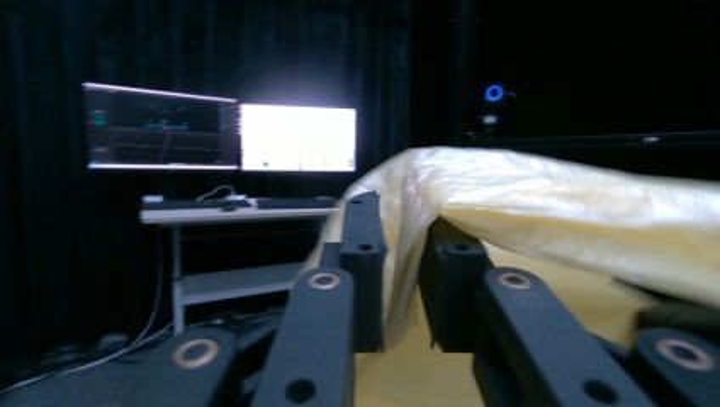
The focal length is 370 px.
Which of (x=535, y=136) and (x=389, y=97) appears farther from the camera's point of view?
(x=389, y=97)

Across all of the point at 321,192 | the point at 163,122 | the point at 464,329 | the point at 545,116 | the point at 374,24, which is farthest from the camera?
the point at 374,24

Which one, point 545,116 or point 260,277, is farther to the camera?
point 260,277

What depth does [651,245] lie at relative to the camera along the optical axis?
0.094 meters

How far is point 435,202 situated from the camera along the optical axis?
0.095m

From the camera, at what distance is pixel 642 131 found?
1027 millimetres

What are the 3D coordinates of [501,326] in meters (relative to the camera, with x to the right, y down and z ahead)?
(0.025, 0.021, 0.064)

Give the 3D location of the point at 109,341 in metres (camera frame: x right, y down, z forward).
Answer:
(-1.209, 0.665, 1.763)

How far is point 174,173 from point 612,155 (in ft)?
5.739

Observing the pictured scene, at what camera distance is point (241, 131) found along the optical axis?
5.869ft

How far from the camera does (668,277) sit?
3.66 inches

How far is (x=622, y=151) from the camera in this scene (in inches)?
42.23

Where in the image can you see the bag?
(544, 204)

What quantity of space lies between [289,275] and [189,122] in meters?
0.921

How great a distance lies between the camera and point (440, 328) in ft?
0.269

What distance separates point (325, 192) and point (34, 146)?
4.452ft

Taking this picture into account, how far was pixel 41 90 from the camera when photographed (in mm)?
1576

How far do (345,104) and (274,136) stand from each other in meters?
0.619
